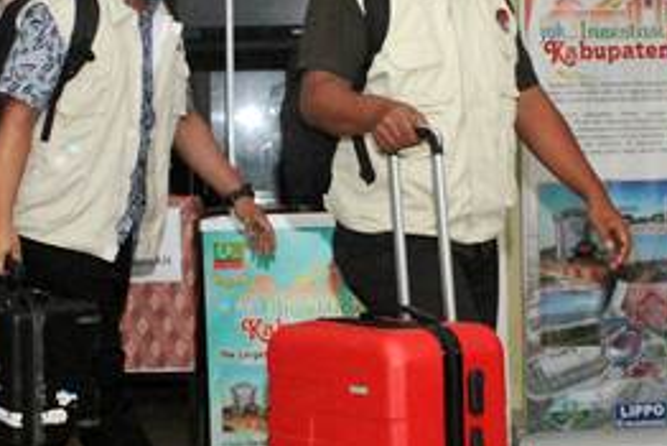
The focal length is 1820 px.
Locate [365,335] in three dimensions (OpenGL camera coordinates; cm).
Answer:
(6, -20, -323)

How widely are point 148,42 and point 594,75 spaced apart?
216 cm

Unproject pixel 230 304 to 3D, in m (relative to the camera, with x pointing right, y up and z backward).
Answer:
(-0.29, -0.23, -5.14)

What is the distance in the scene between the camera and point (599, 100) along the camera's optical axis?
5.97 metres

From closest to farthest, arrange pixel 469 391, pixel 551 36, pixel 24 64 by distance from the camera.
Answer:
1. pixel 469 391
2. pixel 24 64
3. pixel 551 36

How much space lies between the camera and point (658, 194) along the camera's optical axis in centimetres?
602

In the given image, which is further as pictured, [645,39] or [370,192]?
[645,39]

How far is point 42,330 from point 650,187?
9.12 ft

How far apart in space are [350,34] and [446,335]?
2.16 ft

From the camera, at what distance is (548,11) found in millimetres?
5907

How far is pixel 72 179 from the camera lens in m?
4.12

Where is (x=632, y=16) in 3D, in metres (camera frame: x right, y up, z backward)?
(0.96, 0.66, -5.98)

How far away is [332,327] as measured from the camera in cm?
333

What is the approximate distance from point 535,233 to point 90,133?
2159mm

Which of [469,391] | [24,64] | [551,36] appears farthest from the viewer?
[551,36]

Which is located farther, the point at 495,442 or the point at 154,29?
the point at 154,29

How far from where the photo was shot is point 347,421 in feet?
10.7

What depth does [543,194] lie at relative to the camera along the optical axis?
5908 mm

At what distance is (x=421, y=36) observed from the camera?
359cm

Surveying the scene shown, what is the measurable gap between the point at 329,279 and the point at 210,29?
6.88 feet

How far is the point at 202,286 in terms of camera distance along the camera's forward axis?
5.29 metres

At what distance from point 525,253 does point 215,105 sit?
164cm
